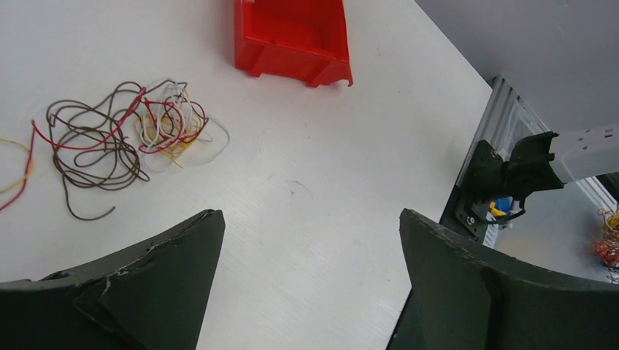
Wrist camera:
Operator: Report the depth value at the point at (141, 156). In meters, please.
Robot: 0.349 meters
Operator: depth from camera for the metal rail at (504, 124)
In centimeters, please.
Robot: 69.2 centimeters
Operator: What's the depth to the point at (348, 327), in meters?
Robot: 0.414 meters
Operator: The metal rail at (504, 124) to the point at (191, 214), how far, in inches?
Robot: 26.4 inches
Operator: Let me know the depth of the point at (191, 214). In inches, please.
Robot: 14.1 inches
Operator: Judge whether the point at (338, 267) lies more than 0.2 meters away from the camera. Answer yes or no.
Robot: yes
